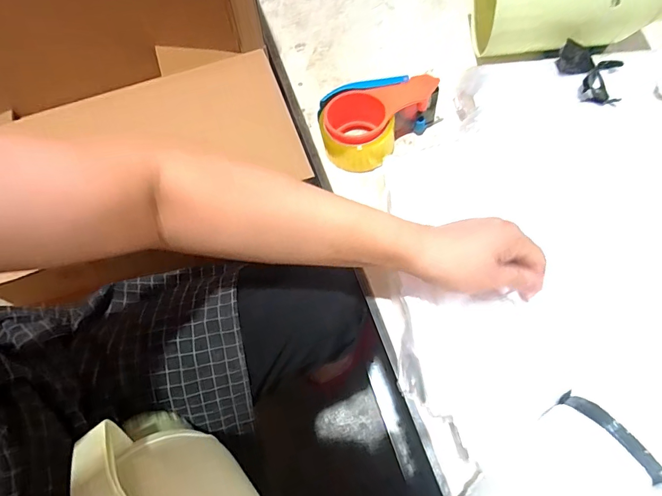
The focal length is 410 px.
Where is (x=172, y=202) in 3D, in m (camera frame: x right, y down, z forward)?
(-0.116, -0.033, 0.301)

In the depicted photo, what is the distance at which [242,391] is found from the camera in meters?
0.439

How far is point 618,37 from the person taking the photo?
553 mm

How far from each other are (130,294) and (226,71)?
355 millimetres

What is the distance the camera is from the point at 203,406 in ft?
1.418

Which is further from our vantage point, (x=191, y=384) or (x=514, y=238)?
(x=191, y=384)

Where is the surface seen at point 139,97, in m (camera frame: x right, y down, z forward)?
(-0.289, -0.228, 0.622)

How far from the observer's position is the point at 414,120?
0.548m

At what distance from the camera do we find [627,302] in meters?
0.432

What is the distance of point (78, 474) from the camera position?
0.264 meters

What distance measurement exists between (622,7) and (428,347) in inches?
19.20

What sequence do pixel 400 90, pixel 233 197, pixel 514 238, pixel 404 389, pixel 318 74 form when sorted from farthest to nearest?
pixel 318 74, pixel 400 90, pixel 404 389, pixel 514 238, pixel 233 197

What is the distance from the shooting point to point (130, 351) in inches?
16.40

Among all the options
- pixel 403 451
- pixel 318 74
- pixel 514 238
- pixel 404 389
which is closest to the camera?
pixel 514 238

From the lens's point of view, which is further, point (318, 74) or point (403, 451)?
point (403, 451)

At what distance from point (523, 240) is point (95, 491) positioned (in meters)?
0.359

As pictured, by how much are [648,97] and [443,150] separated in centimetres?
26.8

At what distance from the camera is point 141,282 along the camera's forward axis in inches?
19.90

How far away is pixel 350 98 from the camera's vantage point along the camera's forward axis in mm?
522

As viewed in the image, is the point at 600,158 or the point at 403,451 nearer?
the point at 600,158

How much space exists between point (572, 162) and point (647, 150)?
9.0cm

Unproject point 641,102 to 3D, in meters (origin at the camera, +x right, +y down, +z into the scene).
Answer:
(0.383, -0.180, 0.508)

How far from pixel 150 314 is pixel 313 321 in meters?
0.177
